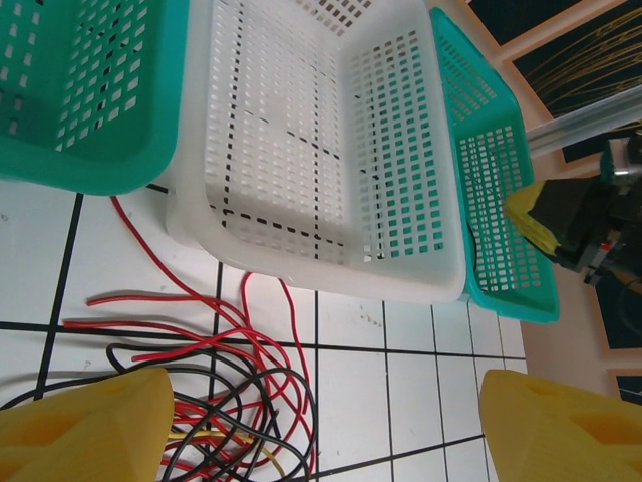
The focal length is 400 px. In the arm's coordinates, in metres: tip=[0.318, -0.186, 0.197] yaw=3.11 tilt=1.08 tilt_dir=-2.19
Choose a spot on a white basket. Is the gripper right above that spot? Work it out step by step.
White basket: pixel (313, 171)
Where the gripper would land: (78, 390)
Gap right in the picture ≈ 0.167 m
Gap up in the picture ≈ 0.204 m
Picture right, in the arm's axes = (cos(yaw), sin(yaw)) = (cos(3.11), sin(3.11)) = (-1.000, 0.032)
Picture up, in the arm's axes = (-sin(yaw), cos(yaw)) = (-0.032, -1.000)
Move = gap right * picture right + gap up * picture up = 0.167 * (-1.000, 0.032) + 0.204 * (-0.032, -1.000) = (-0.174, -0.199) m
Target = tip + move = (0.318, -0.186) + (-0.174, -0.199) = (0.144, -0.385) m
Distance to move = sqrt((-0.174)^2 + (-0.199)^2) = 0.264 m
Lined up (within 0.02 m)? 0.264 >= 0.02, so no
